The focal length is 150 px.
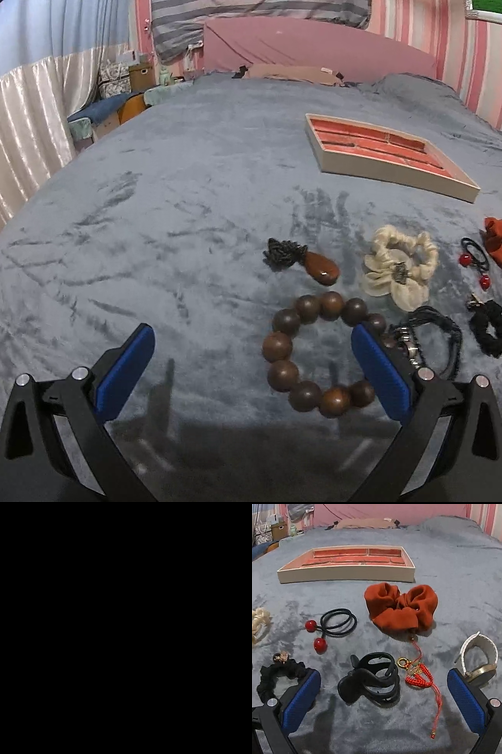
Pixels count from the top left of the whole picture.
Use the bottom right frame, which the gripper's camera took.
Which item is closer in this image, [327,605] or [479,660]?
[479,660]

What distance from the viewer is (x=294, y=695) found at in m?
0.074

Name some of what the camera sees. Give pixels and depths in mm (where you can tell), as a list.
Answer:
- pink headboard (388,507): 1415 mm
- white-strap watch (480,658): 174 mm
- black scrunchie (281,678): 140 mm
- orange scrunchie (402,608)
- red knotted charm (418,676): 151 mm

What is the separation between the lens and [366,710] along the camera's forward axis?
126mm

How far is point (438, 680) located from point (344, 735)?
11.1 cm

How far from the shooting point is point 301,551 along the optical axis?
1.966 ft

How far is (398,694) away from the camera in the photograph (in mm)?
139

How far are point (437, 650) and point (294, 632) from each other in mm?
191

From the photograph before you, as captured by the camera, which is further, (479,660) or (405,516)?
(405,516)

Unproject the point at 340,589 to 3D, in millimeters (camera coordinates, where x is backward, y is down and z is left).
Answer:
(-285, -77, 72)

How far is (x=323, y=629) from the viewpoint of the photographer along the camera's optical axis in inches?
7.41

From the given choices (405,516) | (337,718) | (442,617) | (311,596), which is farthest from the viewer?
(405,516)

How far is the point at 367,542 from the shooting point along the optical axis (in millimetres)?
669

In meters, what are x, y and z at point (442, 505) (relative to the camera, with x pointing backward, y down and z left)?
(-1.324, -1.564, -0.800)

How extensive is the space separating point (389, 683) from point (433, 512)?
2067 mm

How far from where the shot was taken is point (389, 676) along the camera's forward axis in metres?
0.117

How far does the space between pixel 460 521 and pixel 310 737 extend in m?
1.929

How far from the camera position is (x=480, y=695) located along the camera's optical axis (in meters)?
0.069
